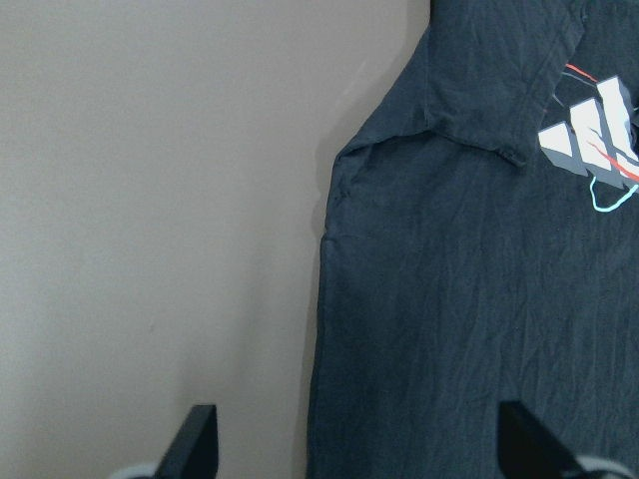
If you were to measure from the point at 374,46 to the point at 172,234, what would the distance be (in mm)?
184

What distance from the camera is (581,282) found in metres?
0.364

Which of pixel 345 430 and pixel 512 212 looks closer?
pixel 345 430

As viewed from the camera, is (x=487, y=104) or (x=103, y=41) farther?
(x=487, y=104)

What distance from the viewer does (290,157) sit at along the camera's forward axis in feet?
0.913

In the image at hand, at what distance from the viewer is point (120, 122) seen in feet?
0.794

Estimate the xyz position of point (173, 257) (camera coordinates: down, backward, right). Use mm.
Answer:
(9, -245, -77)

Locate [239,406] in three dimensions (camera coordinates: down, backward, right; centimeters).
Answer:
(8.9, -25.0, -4.3)

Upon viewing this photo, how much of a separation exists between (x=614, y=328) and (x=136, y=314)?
1.187 ft

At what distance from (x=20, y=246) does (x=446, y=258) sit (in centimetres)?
24.3

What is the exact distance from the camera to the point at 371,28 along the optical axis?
314mm

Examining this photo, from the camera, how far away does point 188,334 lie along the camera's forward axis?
24.4 cm

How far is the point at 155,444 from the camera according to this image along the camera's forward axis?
230 millimetres

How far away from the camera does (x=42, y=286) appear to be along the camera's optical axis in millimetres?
220

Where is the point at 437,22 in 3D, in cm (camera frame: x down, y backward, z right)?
(-15.1, -31.9, 8.1)

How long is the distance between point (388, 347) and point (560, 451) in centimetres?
17.8

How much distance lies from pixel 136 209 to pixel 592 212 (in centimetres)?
34.0

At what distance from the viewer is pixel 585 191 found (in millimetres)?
370

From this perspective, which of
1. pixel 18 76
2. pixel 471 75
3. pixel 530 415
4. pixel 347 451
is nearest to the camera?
pixel 530 415

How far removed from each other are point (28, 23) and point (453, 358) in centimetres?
30.9

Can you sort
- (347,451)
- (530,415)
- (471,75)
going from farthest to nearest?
(471,75) > (347,451) > (530,415)

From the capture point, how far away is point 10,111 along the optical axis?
0.223 metres

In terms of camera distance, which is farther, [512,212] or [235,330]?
[512,212]
